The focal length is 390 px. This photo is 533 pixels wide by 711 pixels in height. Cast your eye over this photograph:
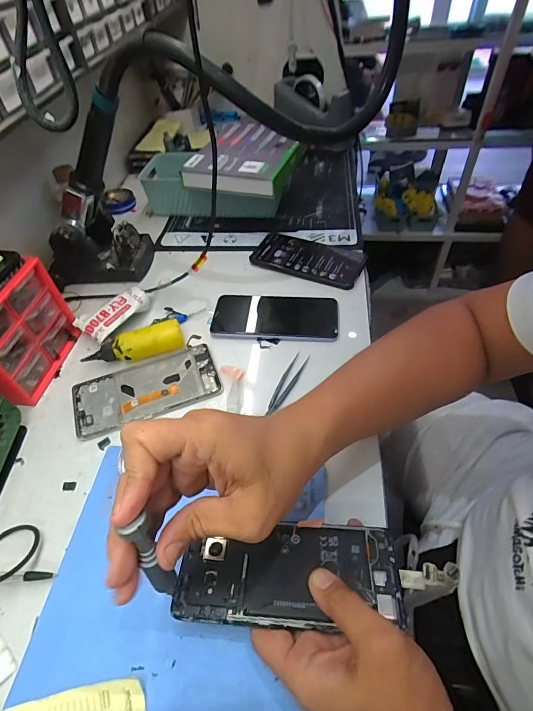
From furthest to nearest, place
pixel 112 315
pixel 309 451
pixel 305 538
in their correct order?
pixel 112 315 → pixel 305 538 → pixel 309 451

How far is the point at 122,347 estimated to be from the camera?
460 mm

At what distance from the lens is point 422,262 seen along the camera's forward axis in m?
1.572

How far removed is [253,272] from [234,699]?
0.481 m

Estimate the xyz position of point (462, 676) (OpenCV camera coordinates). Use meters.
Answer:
(0.172, 0.281, 0.337)

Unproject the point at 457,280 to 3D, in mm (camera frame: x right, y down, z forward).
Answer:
(802, -313, 1616)

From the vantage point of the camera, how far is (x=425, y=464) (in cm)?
57.7

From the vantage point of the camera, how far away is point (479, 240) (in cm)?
152.5

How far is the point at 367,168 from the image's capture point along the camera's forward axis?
1546mm

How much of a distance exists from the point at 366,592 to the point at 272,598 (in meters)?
0.066

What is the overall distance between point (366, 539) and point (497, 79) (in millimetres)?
1148

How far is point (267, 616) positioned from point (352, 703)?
7.2cm

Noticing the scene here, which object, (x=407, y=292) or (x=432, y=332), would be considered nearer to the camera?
(x=432, y=332)

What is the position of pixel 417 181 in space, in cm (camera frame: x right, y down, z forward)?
(63.4, -72.9, 161.8)

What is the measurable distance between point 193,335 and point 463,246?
4.611 ft

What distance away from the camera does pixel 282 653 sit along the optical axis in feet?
0.803

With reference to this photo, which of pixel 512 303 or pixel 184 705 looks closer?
pixel 184 705

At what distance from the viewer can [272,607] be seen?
0.884ft

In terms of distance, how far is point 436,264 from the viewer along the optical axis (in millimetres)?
1566

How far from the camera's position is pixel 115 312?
503 millimetres

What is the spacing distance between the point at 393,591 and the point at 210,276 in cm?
45.8

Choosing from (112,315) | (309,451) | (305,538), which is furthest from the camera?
(112,315)

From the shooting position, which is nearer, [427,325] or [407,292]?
[427,325]
